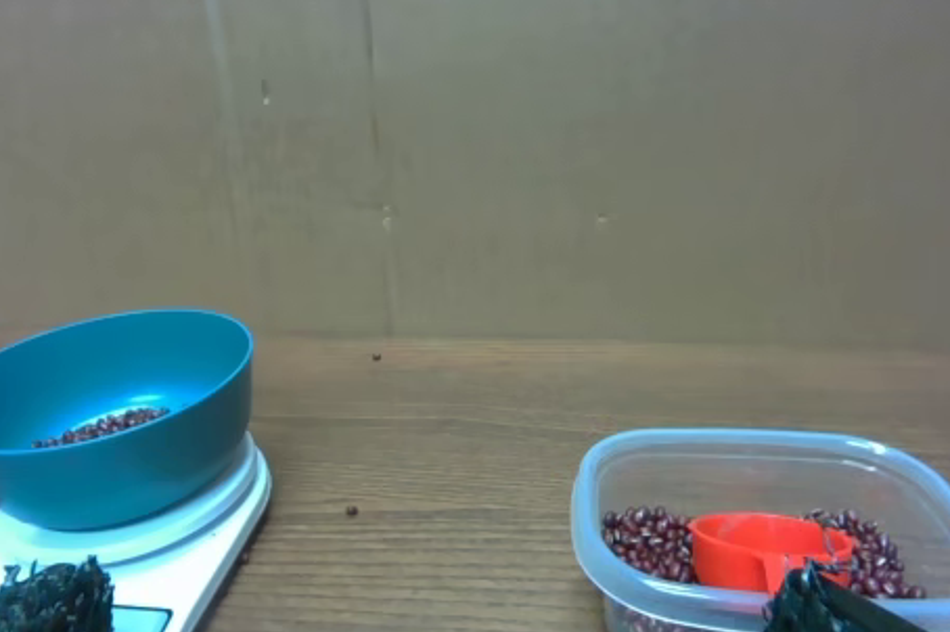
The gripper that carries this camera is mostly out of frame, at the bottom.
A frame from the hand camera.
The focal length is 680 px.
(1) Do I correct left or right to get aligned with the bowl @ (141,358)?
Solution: left
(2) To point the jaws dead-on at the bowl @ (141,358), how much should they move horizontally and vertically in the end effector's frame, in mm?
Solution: 206 mm to the left and 121 mm down
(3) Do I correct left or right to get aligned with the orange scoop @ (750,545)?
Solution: right
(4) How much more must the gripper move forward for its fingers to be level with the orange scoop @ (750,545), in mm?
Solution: ~170 mm
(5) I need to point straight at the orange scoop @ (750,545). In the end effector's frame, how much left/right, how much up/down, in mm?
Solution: 136 mm to the right and 134 mm down
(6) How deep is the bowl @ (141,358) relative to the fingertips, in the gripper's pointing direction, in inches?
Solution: ~13.3 in
